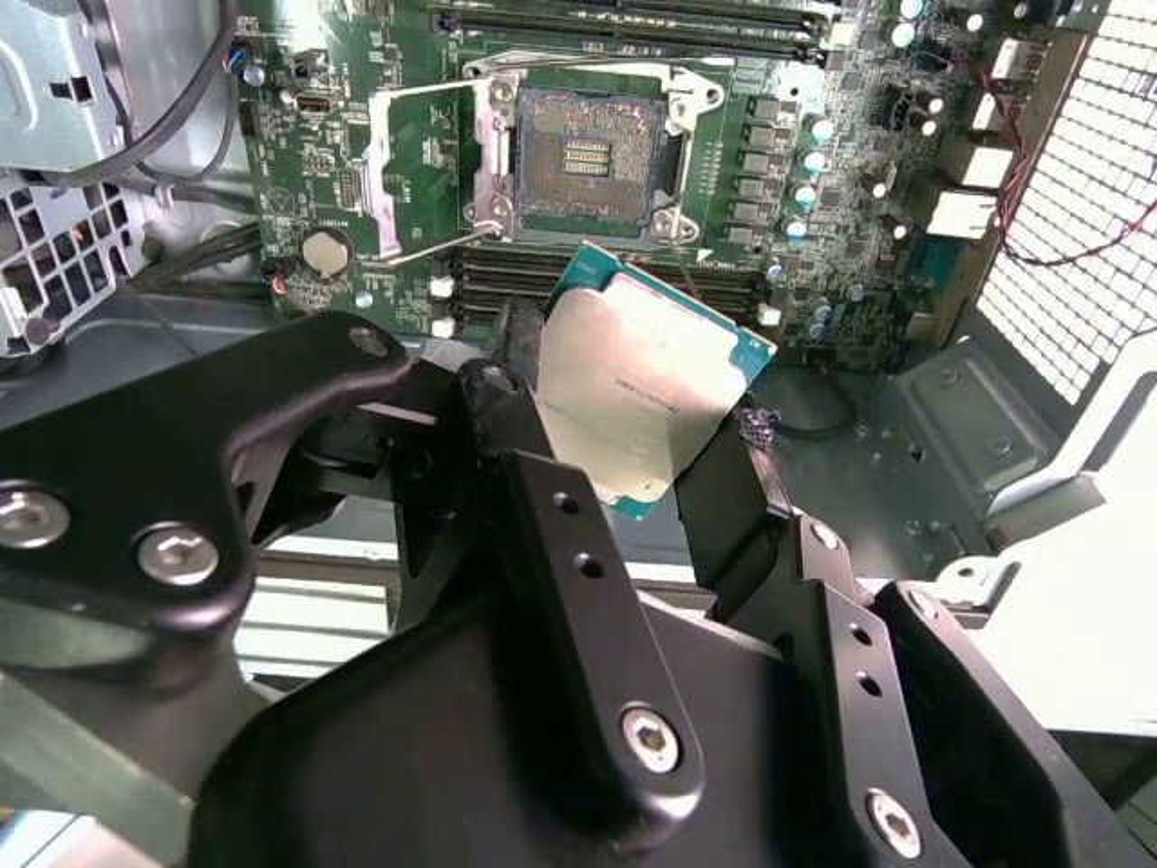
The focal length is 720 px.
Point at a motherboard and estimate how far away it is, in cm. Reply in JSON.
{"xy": [798, 161], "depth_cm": 29.5}
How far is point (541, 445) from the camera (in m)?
0.100
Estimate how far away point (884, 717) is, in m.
0.080
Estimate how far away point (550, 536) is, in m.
0.079
